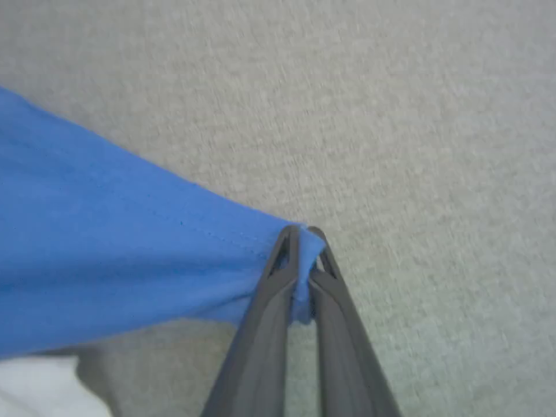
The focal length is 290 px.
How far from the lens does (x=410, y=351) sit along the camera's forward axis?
4.13 inches

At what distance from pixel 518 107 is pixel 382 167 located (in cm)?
7.4

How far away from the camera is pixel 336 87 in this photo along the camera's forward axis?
0.128 m

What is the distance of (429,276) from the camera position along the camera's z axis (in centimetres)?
11.1

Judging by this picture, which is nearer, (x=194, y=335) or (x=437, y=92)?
(x=194, y=335)

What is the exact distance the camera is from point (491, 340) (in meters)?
0.104

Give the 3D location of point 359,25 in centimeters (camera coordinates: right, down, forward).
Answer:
(3.9, -8.7, 13.4)

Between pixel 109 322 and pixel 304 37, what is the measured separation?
144 mm

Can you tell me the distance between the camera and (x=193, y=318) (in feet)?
0.356

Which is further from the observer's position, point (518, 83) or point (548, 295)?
point (518, 83)

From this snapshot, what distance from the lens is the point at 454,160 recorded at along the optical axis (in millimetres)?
121

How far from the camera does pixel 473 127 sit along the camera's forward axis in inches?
4.89

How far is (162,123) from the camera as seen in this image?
12.4 centimetres

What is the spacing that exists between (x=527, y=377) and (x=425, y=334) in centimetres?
4.1

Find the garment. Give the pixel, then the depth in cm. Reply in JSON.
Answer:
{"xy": [66, 243], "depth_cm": 11.1}

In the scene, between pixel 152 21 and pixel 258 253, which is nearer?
pixel 258 253

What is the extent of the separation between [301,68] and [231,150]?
50 mm

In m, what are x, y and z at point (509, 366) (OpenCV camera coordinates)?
(0.087, 0.060, 0.101)
